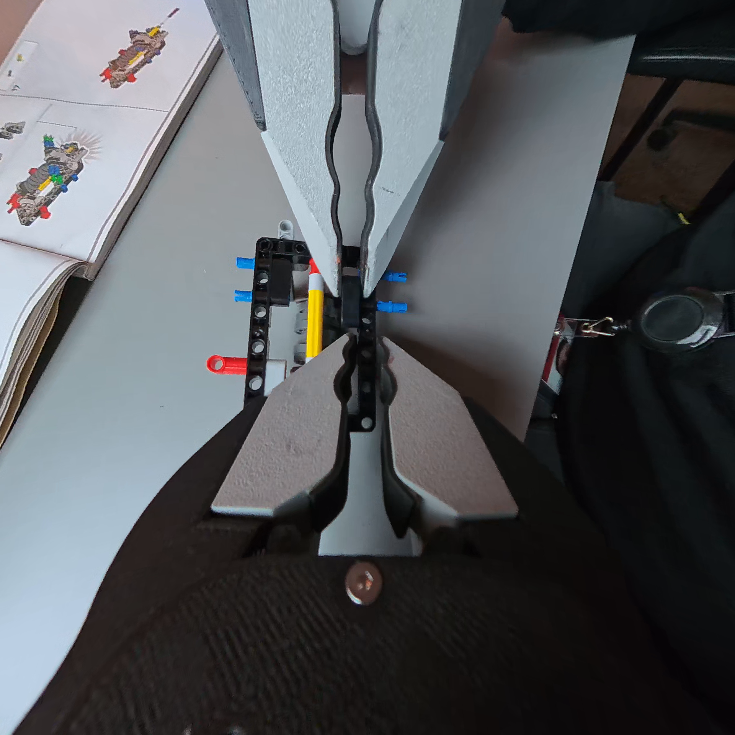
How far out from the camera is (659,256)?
0.192 m

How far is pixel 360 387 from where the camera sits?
0.135m

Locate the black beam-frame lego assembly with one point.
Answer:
(260, 318)

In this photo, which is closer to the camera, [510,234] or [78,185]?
[510,234]

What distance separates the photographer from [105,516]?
0.516 ft

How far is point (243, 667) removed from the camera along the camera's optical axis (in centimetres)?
4.1

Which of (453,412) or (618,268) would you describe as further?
(618,268)

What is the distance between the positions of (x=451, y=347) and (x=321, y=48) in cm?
12.5

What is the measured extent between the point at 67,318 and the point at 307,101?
20.0 centimetres

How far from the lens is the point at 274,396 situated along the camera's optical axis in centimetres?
9.5

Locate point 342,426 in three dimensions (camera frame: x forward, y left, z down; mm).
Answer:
(86, 7, 16)

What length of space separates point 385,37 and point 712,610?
280mm

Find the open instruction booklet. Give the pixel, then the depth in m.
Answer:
(59, 119), 0.240 m

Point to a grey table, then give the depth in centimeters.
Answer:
[119,437], 16.8 centimeters

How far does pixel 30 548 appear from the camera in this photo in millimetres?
156

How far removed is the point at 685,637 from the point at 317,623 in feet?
0.833

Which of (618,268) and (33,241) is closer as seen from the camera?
(33,241)

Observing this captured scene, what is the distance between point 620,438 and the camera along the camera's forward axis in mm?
181

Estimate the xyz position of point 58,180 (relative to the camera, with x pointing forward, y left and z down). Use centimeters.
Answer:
(22.1, 22.1, -13.4)

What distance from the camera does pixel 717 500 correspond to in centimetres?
13.8
